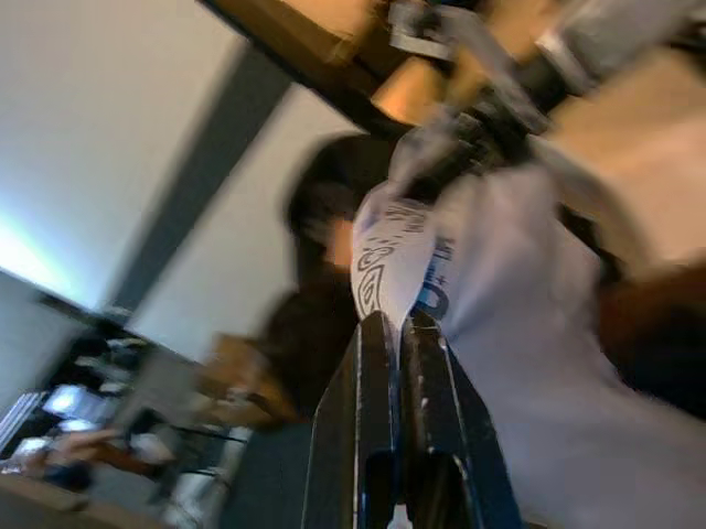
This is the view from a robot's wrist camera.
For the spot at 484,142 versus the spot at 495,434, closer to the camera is the spot at 495,434.
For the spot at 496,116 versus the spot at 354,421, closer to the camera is the spot at 354,421.
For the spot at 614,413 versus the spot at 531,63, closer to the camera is the spot at 614,413.
